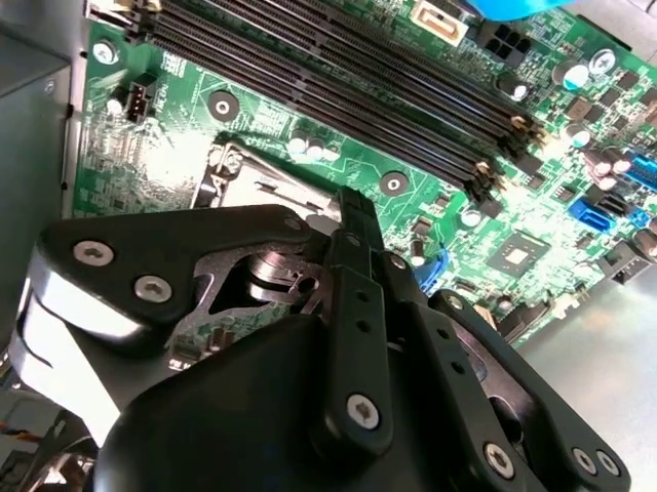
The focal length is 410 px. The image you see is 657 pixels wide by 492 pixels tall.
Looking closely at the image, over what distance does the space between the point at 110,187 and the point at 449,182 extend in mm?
145

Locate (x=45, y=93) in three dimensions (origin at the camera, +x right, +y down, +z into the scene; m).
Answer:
(-0.103, -0.055, 0.147)

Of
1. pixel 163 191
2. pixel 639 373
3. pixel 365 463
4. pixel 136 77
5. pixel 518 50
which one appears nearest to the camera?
pixel 365 463

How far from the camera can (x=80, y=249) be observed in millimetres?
72

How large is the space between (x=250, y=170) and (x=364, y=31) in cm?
6.7

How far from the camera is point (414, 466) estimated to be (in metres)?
0.067

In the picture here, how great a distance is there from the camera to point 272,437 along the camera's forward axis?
0.061 meters

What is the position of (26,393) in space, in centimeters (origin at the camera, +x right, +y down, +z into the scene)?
(-15.2, 7.5, 20.2)

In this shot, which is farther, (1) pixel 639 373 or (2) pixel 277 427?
(1) pixel 639 373

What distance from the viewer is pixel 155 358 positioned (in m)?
0.073

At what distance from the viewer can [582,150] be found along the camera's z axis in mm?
158

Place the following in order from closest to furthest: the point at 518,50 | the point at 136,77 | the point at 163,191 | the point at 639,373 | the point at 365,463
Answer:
the point at 365,463 → the point at 518,50 → the point at 136,77 → the point at 163,191 → the point at 639,373

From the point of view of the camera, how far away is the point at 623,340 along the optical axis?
0.684ft

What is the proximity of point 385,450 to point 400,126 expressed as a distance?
11.8 cm

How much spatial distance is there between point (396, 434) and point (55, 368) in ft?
0.209

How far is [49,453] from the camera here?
0.546 ft

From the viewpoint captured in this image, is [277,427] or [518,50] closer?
[277,427]

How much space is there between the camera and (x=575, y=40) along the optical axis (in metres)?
0.136

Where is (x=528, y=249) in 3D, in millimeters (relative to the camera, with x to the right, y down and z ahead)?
(94, 3, 189)

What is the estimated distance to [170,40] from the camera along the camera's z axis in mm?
135

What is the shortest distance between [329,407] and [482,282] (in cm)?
16.2

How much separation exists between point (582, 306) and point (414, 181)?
0.122 metres
